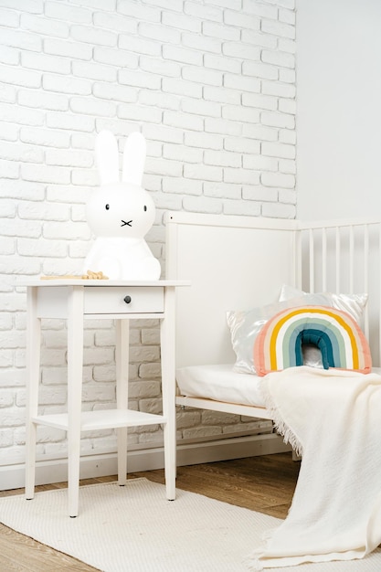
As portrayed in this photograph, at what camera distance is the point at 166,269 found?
2.69 m

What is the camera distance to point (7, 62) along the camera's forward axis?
8.23ft

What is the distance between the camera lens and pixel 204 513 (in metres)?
2.17

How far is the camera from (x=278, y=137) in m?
3.19

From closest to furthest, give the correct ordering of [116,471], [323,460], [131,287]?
[323,460]
[131,287]
[116,471]

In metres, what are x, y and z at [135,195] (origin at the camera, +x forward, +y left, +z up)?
(2.41, 0.17, 0.28)

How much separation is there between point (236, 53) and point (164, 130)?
0.48 metres

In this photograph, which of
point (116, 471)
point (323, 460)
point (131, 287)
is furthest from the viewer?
point (116, 471)

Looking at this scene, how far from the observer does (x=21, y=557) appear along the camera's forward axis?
1.81m

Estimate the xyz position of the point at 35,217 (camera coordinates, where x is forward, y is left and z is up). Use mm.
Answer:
(2562, 510, 224)

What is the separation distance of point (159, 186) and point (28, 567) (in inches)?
59.9

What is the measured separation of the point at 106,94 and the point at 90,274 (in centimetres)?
78

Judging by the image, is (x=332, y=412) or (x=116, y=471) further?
(x=116, y=471)

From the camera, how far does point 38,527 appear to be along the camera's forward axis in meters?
2.04

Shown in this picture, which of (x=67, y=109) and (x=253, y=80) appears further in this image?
(x=253, y=80)

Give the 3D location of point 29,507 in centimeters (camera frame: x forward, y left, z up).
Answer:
(224, 46, -64)

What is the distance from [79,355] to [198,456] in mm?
911

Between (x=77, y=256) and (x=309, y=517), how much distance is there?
1.22 metres

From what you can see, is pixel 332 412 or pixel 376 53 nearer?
pixel 332 412

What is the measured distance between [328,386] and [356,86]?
1.40 metres

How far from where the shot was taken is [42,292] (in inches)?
93.0

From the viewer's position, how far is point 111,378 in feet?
8.89

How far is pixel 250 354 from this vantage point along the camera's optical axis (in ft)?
8.02
